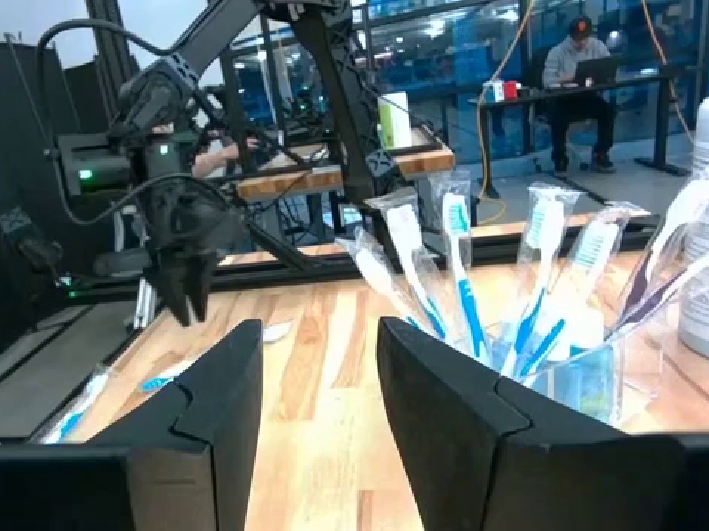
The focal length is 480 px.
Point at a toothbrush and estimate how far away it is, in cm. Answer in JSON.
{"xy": [687, 207], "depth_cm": 31.1}
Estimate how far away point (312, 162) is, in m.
1.829
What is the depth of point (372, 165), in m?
0.637
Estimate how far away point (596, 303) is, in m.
0.532
